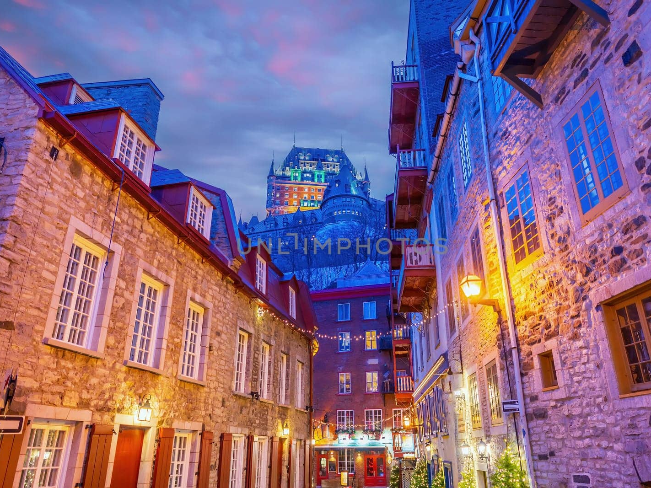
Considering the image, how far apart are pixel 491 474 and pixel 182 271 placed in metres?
7.50

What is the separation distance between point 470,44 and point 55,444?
10.7 metres

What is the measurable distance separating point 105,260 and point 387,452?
27075 millimetres

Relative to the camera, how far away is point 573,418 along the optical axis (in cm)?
602

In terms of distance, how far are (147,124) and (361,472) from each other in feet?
85.7

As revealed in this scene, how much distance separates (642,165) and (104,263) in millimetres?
7801

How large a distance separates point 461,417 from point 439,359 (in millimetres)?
2595

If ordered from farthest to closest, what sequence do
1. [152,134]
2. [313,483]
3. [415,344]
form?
[415,344]
[313,483]
[152,134]

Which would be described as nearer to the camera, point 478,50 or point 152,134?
point 478,50

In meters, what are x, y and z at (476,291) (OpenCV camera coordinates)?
(2.74, 0.87, 8.32)

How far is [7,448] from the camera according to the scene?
5519 mm

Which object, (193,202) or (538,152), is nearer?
(538,152)

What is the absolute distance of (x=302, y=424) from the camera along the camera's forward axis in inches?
689

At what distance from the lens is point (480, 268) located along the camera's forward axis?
971 centimetres

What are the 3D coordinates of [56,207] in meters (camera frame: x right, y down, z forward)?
(-3.80, -0.52, 6.68)

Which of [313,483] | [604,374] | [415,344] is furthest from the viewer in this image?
[415,344]

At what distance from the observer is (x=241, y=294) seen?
13.1 metres

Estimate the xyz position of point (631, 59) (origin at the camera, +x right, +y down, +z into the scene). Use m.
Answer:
(3.47, -2.09, 5.12)

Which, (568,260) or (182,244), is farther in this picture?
(182,244)

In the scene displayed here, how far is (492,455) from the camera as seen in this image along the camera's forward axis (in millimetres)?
8825

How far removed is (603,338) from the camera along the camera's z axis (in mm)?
5498

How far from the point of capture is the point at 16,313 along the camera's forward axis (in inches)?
232

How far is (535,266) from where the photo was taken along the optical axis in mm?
7220
